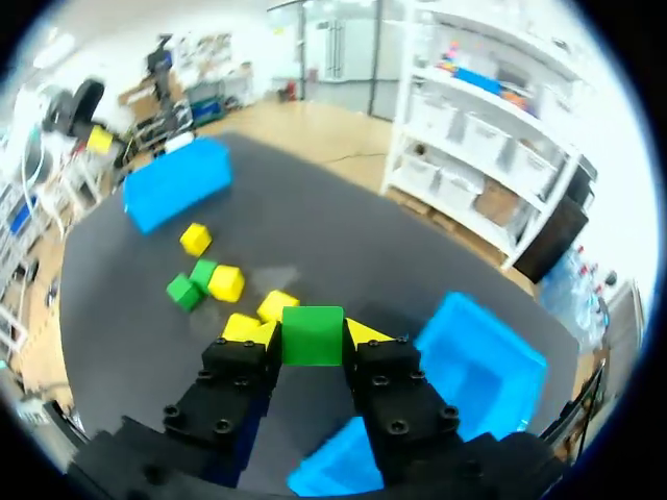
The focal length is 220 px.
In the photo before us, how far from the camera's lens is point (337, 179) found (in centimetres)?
42.9

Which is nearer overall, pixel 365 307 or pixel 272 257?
pixel 365 307

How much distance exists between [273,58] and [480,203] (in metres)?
4.363

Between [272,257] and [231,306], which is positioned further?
[272,257]

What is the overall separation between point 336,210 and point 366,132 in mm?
2397

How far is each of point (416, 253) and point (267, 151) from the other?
431mm

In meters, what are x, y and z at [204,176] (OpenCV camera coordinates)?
(-0.219, -0.127, 0.365)

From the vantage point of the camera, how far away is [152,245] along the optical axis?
319 millimetres

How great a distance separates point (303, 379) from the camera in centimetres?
19.9

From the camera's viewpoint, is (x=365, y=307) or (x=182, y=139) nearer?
(x=365, y=307)

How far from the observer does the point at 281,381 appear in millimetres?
197

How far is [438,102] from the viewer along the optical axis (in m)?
0.938

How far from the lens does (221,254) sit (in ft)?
1.011

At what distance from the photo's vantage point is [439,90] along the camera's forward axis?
1.183 m

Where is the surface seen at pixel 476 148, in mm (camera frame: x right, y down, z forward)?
(891, -540, 933)

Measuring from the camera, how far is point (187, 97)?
2562 mm

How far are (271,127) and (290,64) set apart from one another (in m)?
1.911

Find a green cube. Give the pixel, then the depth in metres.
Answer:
[314,333], 0.115 metres
